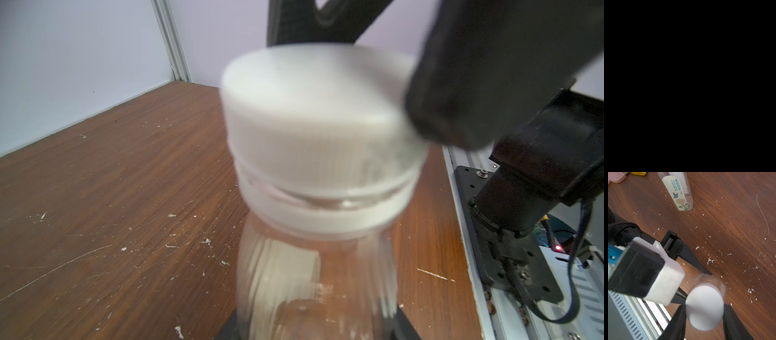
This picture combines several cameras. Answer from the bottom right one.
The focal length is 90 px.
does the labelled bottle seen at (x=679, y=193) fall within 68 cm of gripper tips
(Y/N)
Y

